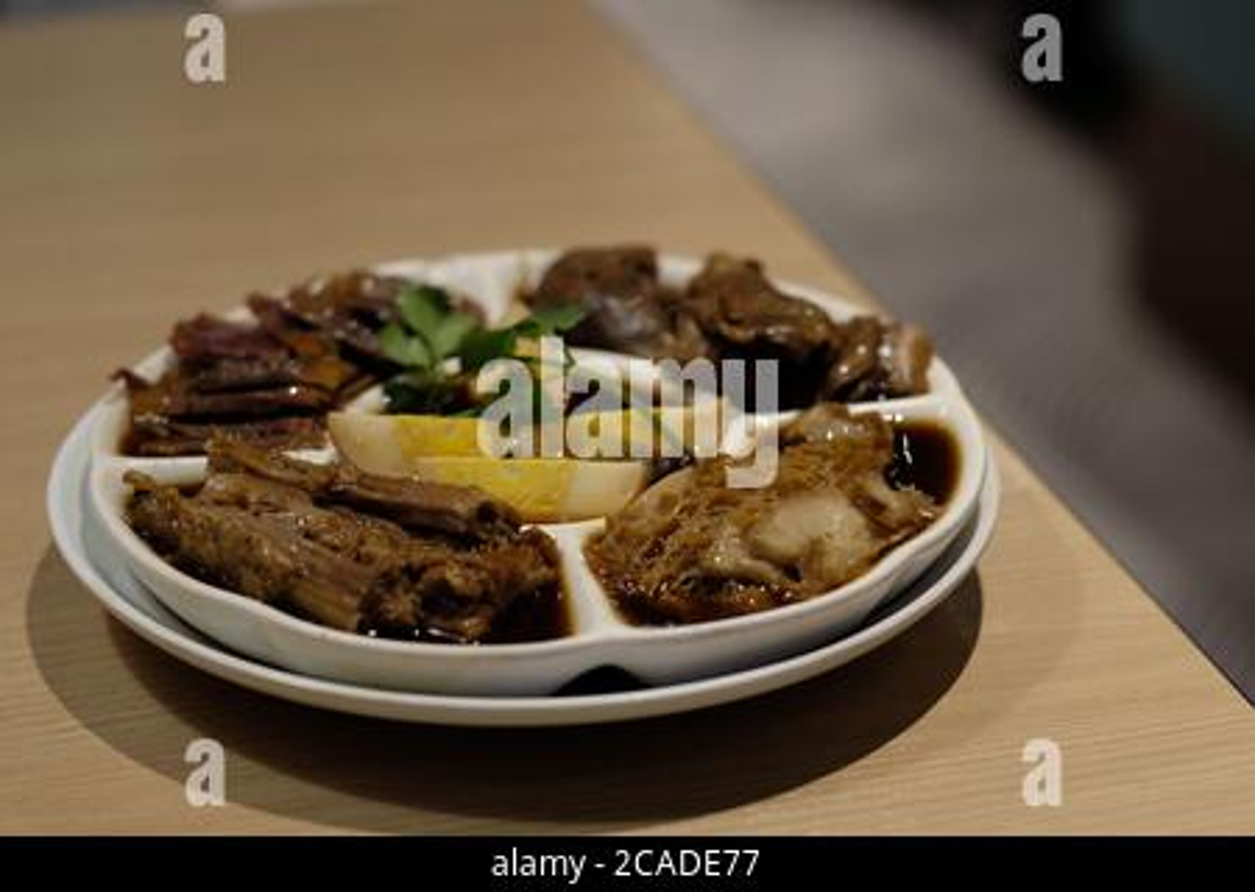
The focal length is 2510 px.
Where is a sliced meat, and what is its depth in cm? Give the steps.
Position in the image: (338, 556)
Opposite edges: (132, 505), (550, 600)
Apparent size = √((550 - 132)² + (600 - 505)²) = 429 px
Real size ≈ 11.4 cm
Depth = focal length · real size / apparent size = 2510 · 11.4 / 429 = 66.7 cm
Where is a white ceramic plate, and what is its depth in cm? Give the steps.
Position in the image: (475, 712)
Opposite edges: (73, 570), (918, 620)
Apparent size = √((918 - 73)² + (620 - 570)²) = 846 px
Real size ≈ 22.6 cm
Depth = focal length · real size / apparent size = 2510 · 22.6 / 846 = 67.1 cm
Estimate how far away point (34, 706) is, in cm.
69.3
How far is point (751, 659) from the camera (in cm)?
65.7
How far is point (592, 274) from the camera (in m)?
0.83
